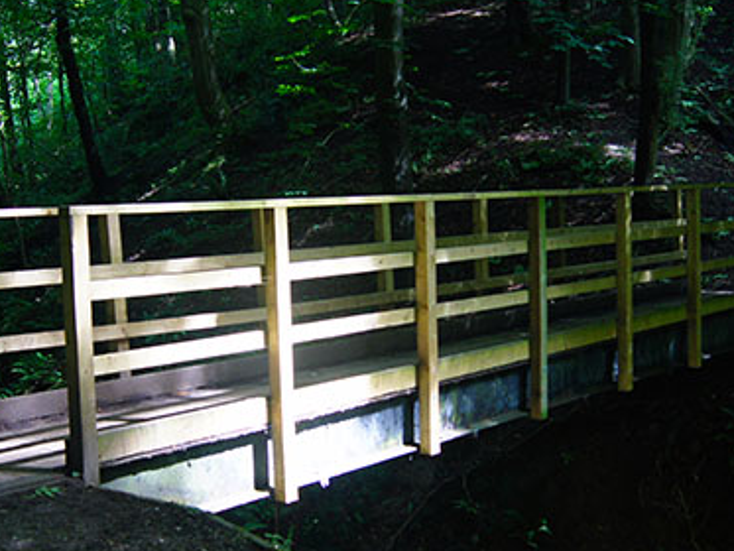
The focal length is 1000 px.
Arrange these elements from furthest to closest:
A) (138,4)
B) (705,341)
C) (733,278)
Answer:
1. (138,4)
2. (733,278)
3. (705,341)

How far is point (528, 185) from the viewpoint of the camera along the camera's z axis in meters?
14.6

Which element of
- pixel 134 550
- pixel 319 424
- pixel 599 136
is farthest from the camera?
pixel 599 136

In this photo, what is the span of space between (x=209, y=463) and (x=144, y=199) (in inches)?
519

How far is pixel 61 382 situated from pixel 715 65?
13.4m

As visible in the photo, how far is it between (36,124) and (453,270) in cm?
1926

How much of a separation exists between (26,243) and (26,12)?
4.98 metres

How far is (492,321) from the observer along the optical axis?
9.82 metres

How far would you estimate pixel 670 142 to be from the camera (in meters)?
15.9

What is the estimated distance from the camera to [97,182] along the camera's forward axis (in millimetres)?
19291

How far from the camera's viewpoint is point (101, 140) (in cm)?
2465

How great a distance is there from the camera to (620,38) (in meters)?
17.3

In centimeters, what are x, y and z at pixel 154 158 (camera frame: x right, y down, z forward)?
(-446, -245, 2085)

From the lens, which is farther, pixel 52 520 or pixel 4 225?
pixel 4 225

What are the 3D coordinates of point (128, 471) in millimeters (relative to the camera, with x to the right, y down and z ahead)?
(-1282, 1054, 5300)

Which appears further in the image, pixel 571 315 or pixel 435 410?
pixel 571 315

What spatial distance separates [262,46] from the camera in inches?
879

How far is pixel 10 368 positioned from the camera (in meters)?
12.9

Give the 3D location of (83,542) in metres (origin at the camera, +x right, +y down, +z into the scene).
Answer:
(-1.27, 1.20, 4.39)

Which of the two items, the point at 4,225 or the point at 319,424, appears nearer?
the point at 319,424

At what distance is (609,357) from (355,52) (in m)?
13.6

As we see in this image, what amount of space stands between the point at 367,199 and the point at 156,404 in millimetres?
2063

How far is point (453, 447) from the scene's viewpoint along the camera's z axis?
33.6ft
